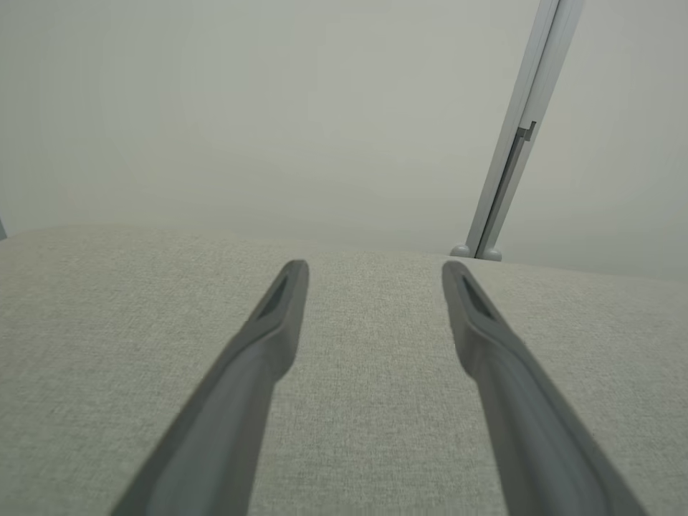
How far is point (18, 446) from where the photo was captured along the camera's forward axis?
0.189 meters

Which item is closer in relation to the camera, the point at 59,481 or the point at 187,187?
the point at 59,481

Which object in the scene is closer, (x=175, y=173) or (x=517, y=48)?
(x=517, y=48)

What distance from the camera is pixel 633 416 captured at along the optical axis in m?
0.219

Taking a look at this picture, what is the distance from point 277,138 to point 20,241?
39.4cm

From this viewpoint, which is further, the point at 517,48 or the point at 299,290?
the point at 517,48

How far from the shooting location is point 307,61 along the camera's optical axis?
0.581 m

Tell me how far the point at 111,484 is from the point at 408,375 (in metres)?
0.170

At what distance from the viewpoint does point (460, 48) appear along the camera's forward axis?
54.4 cm

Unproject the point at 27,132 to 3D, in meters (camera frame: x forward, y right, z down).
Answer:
(0.687, -0.585, -0.232)

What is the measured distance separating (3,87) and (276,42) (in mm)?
498

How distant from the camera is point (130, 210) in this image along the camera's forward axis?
75.0cm

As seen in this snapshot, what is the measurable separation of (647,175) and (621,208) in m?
0.077

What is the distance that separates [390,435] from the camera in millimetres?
205

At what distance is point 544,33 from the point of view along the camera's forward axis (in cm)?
51.8

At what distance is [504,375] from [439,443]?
0.529 ft

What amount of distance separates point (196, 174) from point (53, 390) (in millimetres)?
545

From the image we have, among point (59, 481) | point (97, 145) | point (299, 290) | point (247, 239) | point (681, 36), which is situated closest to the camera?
point (299, 290)

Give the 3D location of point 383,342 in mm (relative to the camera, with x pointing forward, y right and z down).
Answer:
(269, 31, 64)

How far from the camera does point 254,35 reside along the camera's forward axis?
568mm

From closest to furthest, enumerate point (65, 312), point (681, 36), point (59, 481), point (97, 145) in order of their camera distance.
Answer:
point (59, 481) → point (65, 312) → point (681, 36) → point (97, 145)

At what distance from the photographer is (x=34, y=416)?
20.4 centimetres

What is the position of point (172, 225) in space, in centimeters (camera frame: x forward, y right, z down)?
(75.7, -34.7, -6.8)
